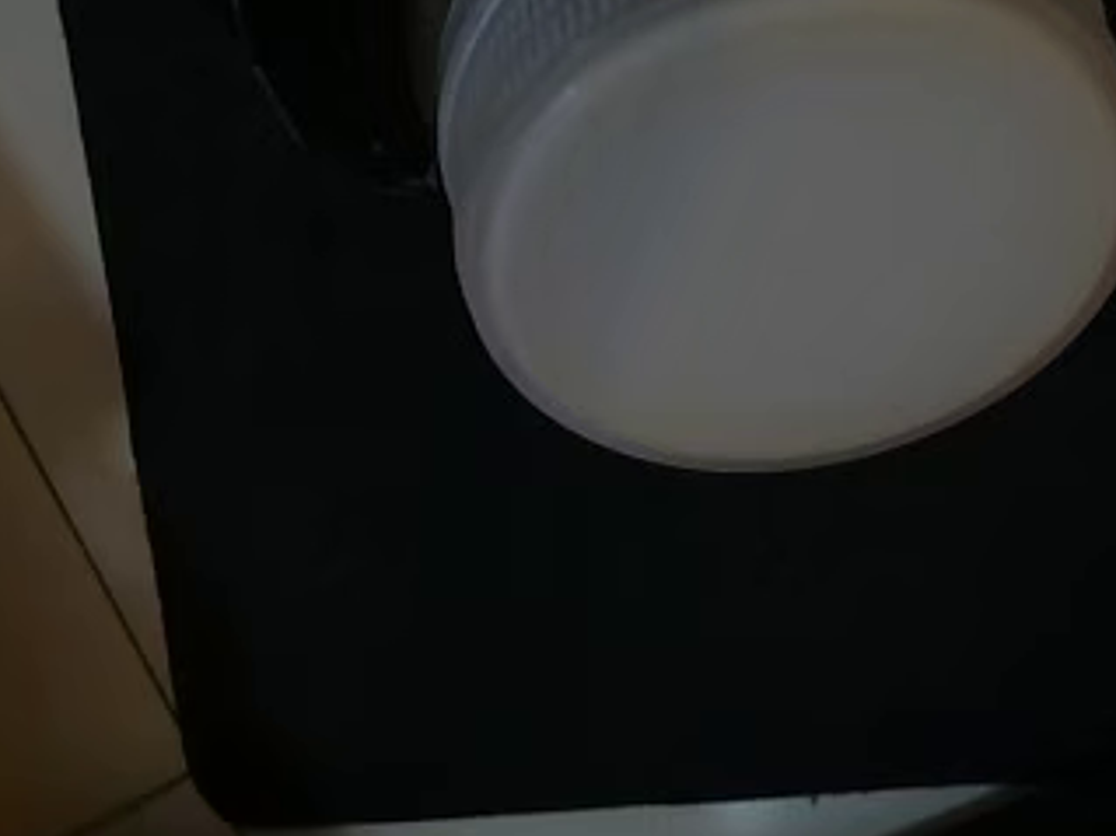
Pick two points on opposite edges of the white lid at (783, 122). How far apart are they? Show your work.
Physical span ≈ 3.2 cm
Opposite edges: (457, 232), (1100, 17)
Span in pixels = √((1100 − 457)² + (232 − 17)²) = 678 px
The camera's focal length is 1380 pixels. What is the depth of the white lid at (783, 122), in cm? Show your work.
Distance = focal length × physical span / span in pixels = 1380 × 3.2 / 678 = 6.5 cm
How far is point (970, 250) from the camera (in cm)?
6.8
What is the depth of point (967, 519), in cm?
60.5
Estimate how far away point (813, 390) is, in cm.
7.3
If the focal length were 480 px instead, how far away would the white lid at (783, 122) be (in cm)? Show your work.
Distance = focal length × physical span / span in pixels = 480 × 3.2 / 678 = 2.3 cm
